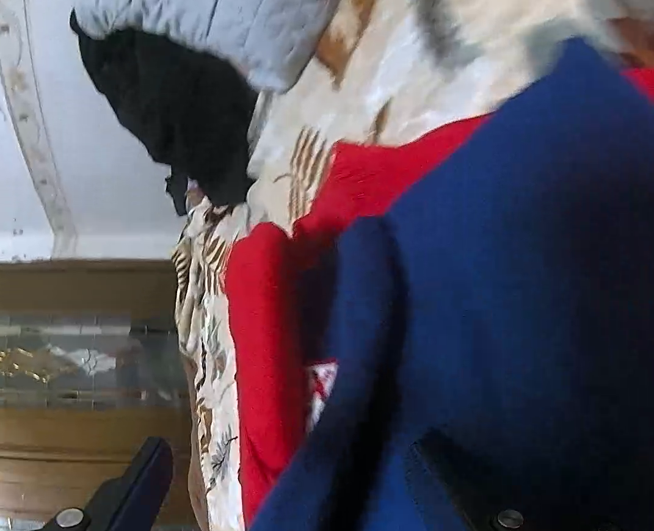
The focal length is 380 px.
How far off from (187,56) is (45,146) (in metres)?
0.739

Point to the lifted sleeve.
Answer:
(339, 398)

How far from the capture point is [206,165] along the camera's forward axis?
0.534 metres

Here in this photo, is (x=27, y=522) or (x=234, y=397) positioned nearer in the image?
(x=234, y=397)

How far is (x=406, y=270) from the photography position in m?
0.156

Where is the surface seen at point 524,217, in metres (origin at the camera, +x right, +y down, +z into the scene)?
(0.061, -0.017, 0.105)

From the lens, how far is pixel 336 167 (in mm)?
203

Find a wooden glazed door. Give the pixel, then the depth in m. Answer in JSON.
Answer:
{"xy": [2, 367], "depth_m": 0.967}

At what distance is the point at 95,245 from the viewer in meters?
1.290

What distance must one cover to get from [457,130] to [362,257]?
0.071 meters

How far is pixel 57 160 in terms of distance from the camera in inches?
35.35

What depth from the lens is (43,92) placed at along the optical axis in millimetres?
670

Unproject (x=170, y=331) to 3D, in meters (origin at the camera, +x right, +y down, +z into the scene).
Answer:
(-0.589, 0.238, 1.318)

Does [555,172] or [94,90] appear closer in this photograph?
[555,172]

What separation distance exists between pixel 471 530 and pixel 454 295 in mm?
84

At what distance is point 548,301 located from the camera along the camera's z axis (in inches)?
3.75

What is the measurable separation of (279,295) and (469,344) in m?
0.101

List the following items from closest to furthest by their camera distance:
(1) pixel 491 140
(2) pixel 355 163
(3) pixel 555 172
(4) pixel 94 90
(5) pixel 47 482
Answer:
(3) pixel 555 172
(1) pixel 491 140
(2) pixel 355 163
(4) pixel 94 90
(5) pixel 47 482

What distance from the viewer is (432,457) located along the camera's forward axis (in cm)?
9.0
